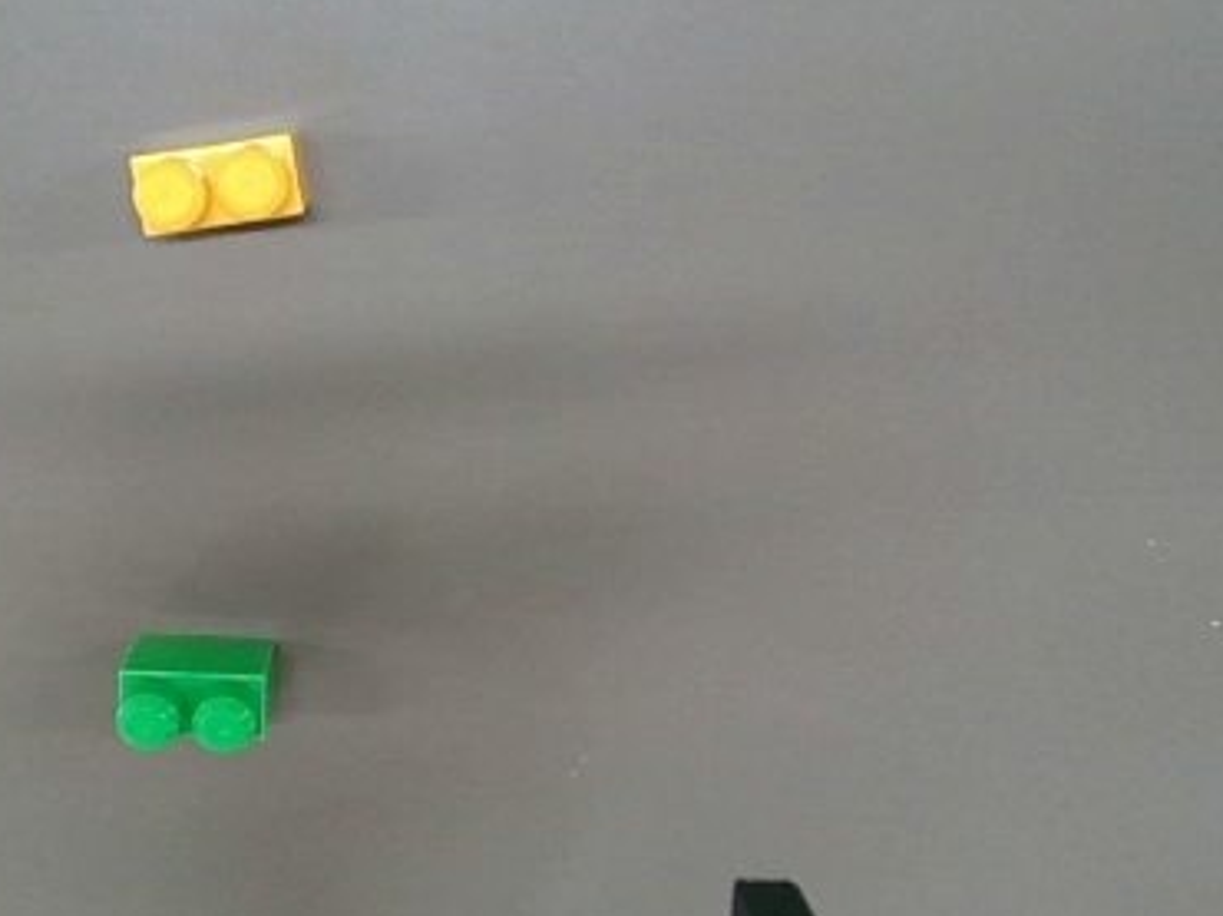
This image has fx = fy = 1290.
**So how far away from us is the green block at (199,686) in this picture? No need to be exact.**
54 cm

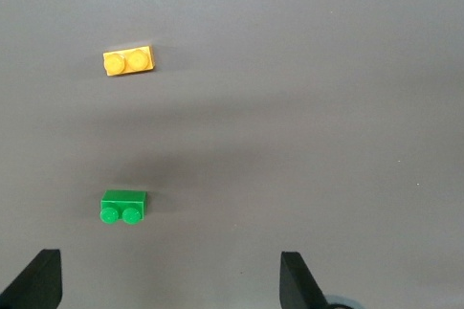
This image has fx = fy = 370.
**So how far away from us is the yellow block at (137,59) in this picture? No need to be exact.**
49 cm

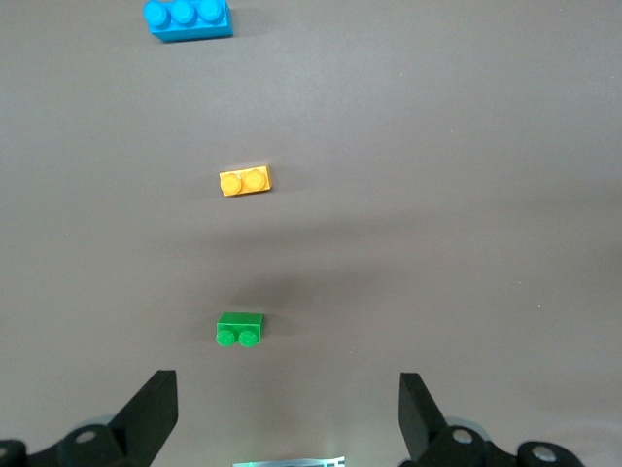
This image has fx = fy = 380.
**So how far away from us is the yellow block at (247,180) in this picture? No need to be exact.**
49 cm

